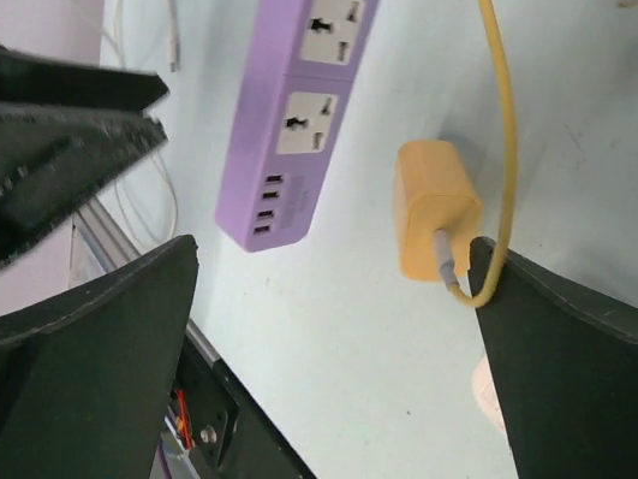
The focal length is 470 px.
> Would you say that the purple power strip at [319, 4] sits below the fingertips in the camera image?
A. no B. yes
A
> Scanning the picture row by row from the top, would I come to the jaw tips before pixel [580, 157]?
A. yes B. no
B
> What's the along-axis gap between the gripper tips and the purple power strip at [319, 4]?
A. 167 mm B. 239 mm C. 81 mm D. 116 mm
D
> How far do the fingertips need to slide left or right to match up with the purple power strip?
4 mm left.
